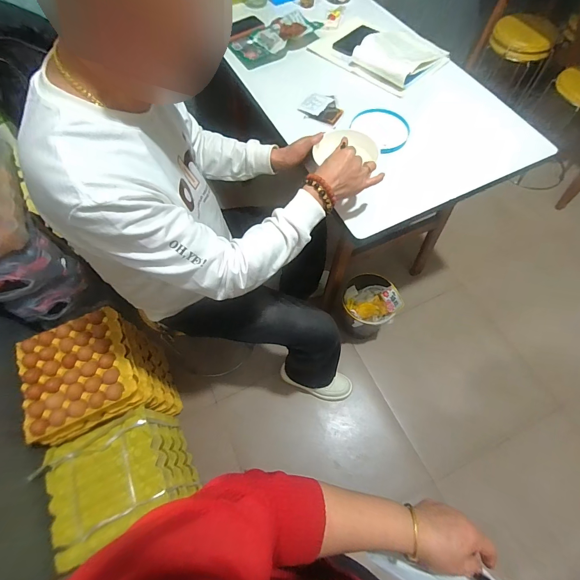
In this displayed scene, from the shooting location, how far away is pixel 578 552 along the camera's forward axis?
3.660 ft

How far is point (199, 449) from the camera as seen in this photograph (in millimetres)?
1217

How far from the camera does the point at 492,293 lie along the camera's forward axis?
1437 mm

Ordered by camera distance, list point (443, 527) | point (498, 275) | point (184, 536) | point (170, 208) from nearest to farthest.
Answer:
1. point (184, 536)
2. point (443, 527)
3. point (170, 208)
4. point (498, 275)

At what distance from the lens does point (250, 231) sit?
625 mm

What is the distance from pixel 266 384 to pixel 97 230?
0.963 meters

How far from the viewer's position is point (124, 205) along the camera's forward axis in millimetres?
449

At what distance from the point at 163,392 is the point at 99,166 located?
899mm

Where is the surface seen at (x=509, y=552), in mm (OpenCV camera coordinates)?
(778, 932, 1116)

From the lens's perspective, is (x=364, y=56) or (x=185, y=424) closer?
(x=364, y=56)

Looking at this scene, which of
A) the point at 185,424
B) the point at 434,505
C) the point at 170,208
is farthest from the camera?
the point at 185,424

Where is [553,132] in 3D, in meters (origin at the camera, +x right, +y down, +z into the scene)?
(1.352, -0.808, 1.690)

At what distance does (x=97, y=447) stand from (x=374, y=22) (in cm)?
157.4

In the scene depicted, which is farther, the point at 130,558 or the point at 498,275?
the point at 498,275

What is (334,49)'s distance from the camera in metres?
1.055

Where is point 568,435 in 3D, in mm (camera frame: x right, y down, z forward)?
(1111, 582, 1271)

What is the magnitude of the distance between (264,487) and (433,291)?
140.6 cm

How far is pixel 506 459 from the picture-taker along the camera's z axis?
1.259 metres

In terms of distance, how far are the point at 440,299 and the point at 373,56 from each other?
101.6 cm

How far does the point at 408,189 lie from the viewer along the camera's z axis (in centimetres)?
78.6

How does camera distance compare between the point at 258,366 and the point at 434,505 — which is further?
the point at 258,366

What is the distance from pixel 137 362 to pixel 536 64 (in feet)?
7.417

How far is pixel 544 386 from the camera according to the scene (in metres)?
1.332
